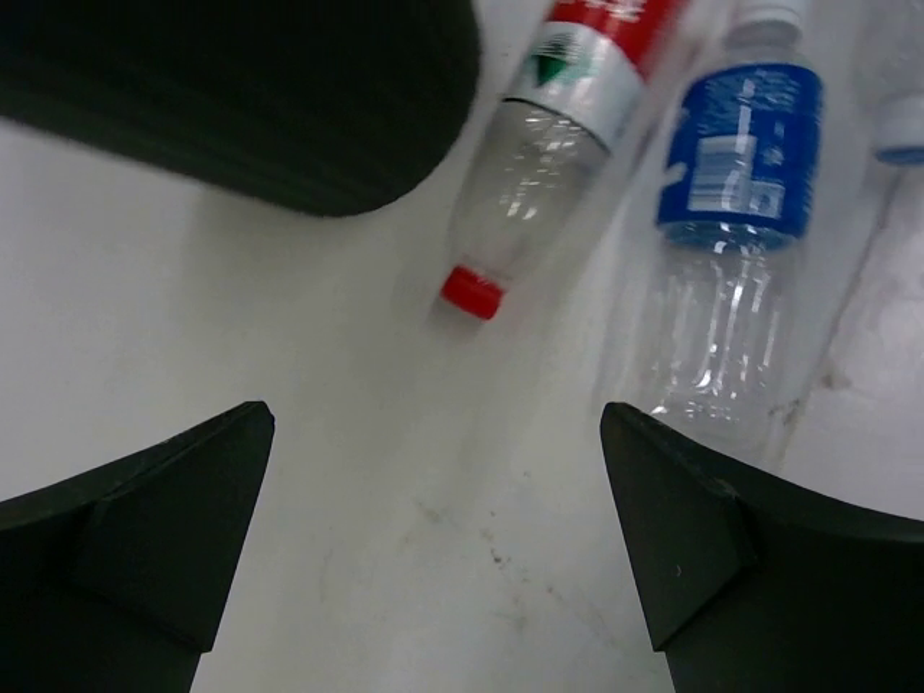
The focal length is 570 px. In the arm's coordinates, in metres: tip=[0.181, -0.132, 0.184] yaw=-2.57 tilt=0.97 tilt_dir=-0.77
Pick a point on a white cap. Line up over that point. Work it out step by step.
White cap: pixel (900, 116)
Spot straight below the gripper: (554, 396)
Error right in the picture ≈ 0.158 m
Error up in the picture ≈ 0.122 m
Picture right, in the arm's axes = (cos(yaw), sin(yaw)) = (cos(-2.57), sin(-2.57)) = (-0.841, -0.541)
Picture up, in the arm's axes = (-sin(yaw), cos(yaw)) = (0.541, -0.841)
Move = error right × picture right + error up × picture up = 0.158 × (-0.841, -0.541) + 0.122 × (0.541, -0.841) = (-0.067, -0.188) m
Target = tip + move = (0.181, -0.132) + (-0.067, -0.188) = (0.114, -0.320) m
Distance to move = √((-0.067)² + (-0.188)²) = 0.200 m
Lined up before moving (within 0.02 m)? 0.200 ≥ 0.02, so no
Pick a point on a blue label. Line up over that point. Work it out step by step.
Blue label: pixel (745, 145)
Spot straight below the gripper: (554, 396)
Error right in the picture ≈ 0.092 m
Error up in the picture ≈ 0.106 m
Picture right, in the arm's axes = (cos(yaw), sin(yaw)) = (cos(-2.57), sin(-2.57)) = (-0.841, -0.541)
Picture up, in the arm's axes = (-sin(yaw), cos(yaw)) = (0.541, -0.841)
Move = error right × picture right + error up × picture up = 0.092 × (-0.841, -0.541) + 0.106 × (0.541, -0.841) = (-0.020, -0.139) m
Target = tip + move = (0.181, -0.132) + (-0.020, -0.139) = (0.161, -0.271) m
Distance to move = √((-0.020)² + (-0.139)²) = 0.140 m
Lined up before moving (within 0.02 m)? 0.140 ≥ 0.02, so no
